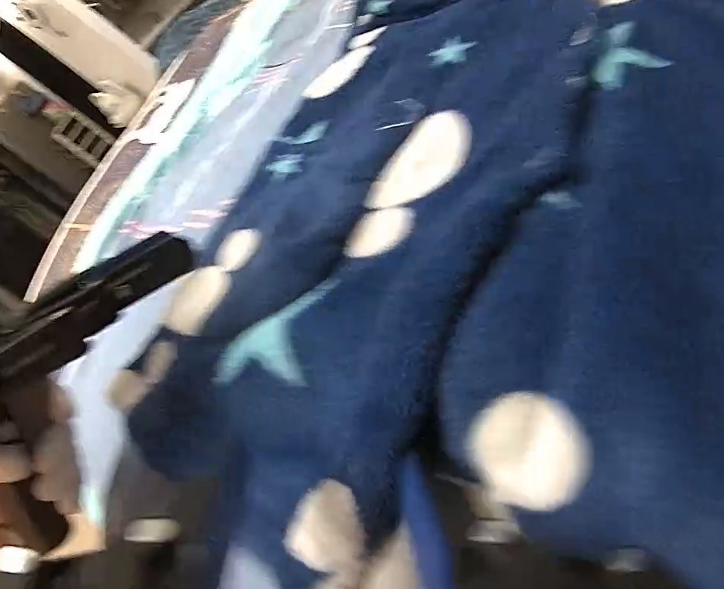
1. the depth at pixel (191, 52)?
92.9 cm
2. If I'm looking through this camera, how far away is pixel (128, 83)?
270.7 cm
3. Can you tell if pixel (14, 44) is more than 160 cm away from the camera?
yes
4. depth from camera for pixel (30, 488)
18.4 cm
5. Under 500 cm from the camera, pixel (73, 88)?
yes
